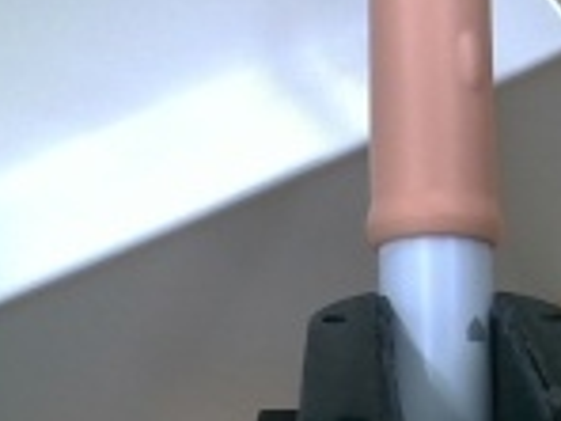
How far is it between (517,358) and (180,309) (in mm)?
109

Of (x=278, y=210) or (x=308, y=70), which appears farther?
(x=308, y=70)

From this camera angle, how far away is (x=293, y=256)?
0.576 ft

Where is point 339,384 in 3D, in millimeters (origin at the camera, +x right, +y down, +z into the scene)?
(6, 16, 75)

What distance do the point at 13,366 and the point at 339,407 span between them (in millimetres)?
118

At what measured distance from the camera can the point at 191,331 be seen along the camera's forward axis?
0.612 ft

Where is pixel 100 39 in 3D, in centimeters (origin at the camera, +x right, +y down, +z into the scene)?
(-6.8, -6.5, 33.8)

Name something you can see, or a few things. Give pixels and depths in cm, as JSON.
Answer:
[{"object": "peach-capped marker", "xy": [434, 134], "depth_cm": 9.1}, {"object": "white bin", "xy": [39, 229], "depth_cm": 34.6}]

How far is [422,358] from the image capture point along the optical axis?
3.39 inches

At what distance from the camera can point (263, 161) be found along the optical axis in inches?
13.35

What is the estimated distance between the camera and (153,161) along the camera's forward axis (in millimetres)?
351

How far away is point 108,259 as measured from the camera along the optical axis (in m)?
0.154

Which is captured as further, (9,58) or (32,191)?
(32,191)

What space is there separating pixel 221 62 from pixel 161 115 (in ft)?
0.111

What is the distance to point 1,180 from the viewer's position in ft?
1.172

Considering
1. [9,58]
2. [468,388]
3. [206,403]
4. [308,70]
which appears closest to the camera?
[468,388]

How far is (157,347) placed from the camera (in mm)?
188

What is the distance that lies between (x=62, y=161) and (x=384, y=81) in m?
0.282
